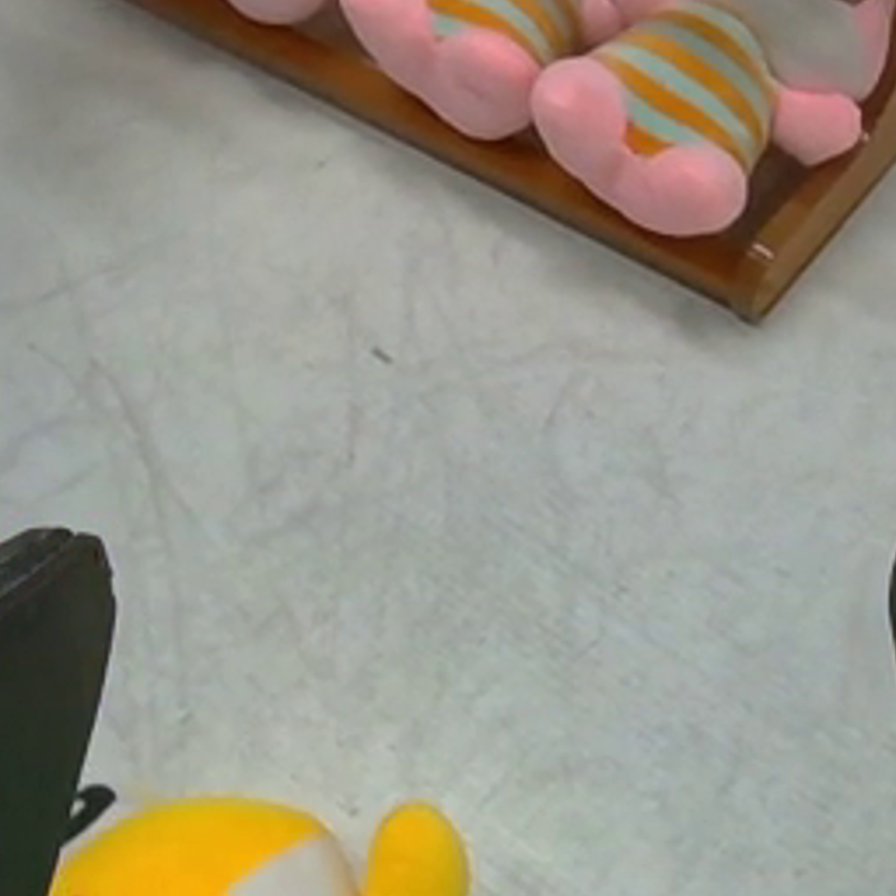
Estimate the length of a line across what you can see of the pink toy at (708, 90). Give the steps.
True size ≈ 11.5 cm
Opposite edges: (588, 53), (859, 136)
Apparent size = √((859 − 588)² + (136 − 53)²) = 283 px
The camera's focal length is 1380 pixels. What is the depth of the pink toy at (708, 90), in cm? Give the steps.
Distance from the camera = focal length × true size / apparent size = 1380 × 11.5 / 283 = 56.1 cm
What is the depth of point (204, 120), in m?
0.676
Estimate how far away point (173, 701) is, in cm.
48.4
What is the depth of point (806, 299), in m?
0.583
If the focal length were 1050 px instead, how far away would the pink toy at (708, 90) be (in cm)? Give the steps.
Distance from the camera = focal length × true size / apparent size = 1050 × 11.5 / 283 = 42.7 cm
